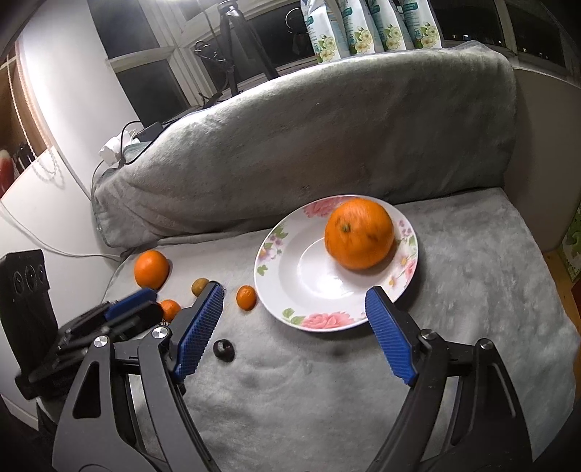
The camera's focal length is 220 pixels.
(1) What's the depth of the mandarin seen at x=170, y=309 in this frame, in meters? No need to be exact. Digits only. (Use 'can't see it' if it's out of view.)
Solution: 0.26
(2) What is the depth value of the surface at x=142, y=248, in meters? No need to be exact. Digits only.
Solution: 0.47
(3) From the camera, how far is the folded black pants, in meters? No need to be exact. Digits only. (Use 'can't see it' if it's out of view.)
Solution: can't see it
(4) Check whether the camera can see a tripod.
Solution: Yes
